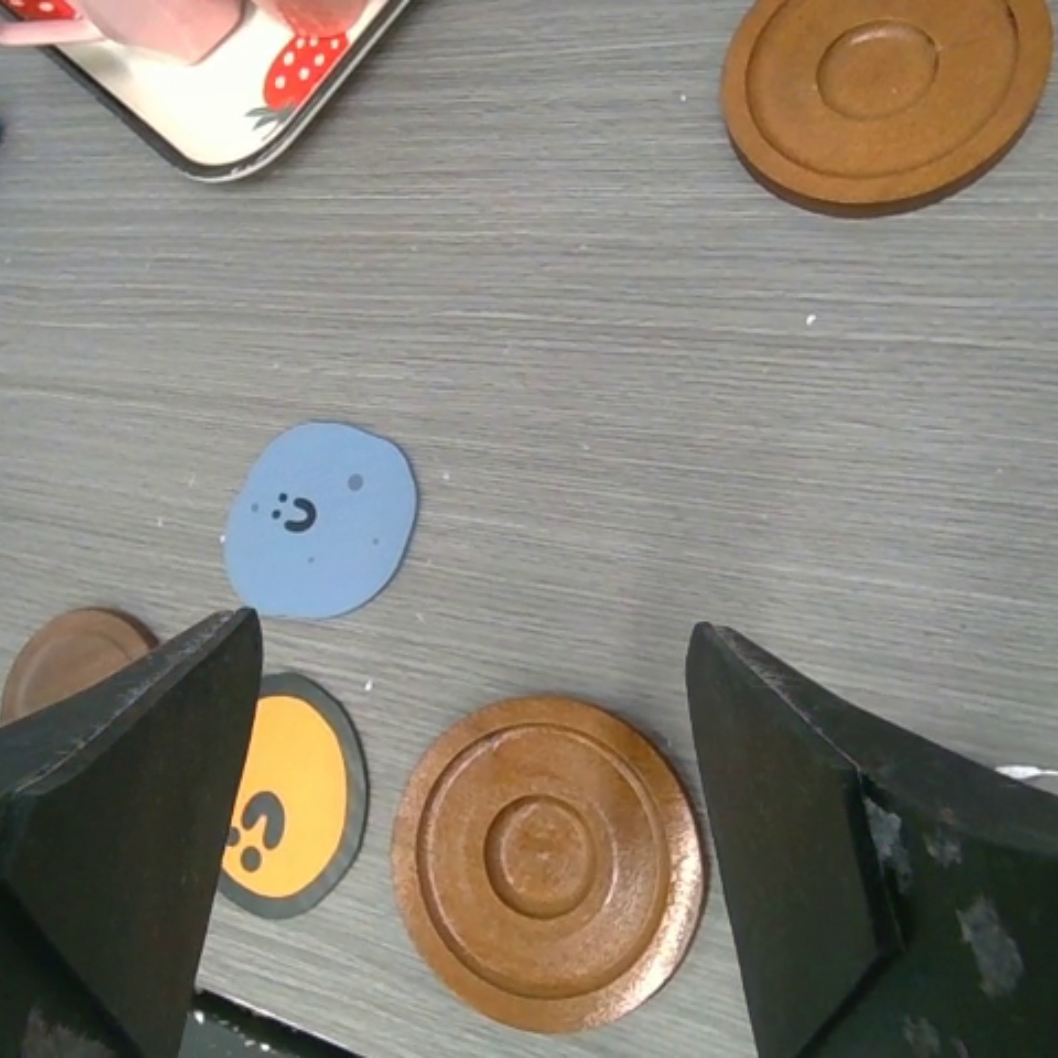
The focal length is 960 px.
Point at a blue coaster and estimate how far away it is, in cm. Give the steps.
Pixel: (318, 527)
Opposite edges: (289, 615), (351, 429)
Apparent size = √((351 - 289)² + (615 - 429)²) = 196 px
Real size ≈ 8.0 cm
Distance from the camera = focal length × real size / apparent size = 960 × 8.0 / 196 = 39.2 cm
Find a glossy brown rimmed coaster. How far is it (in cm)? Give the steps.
Pixel: (884, 89)
Opposite edges: (724, 106), (1034, 106)
Apparent size = 1034 - 724 = 310 px
Real size ≈ 10.3 cm
Distance from the camera = focal length × real size / apparent size = 960 × 10.3 / 310 = 31.9 cm
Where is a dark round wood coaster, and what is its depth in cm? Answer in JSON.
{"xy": [91, 640], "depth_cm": 41.1}
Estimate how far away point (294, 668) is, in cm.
38.0
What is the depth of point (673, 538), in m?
0.34
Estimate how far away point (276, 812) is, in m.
0.37
